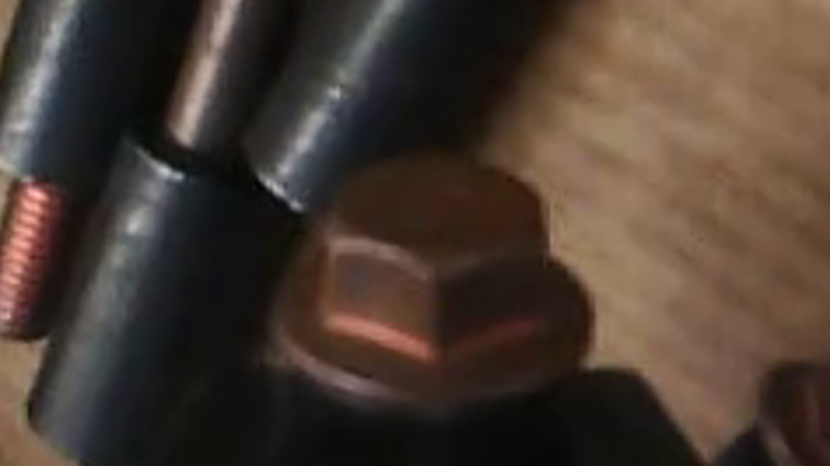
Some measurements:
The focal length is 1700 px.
To fit around the bolt at x=432, y=299, the fingers should spread 19 mm.
The bolt at x=432, y=299 appears at a camera distance of 104 mm.
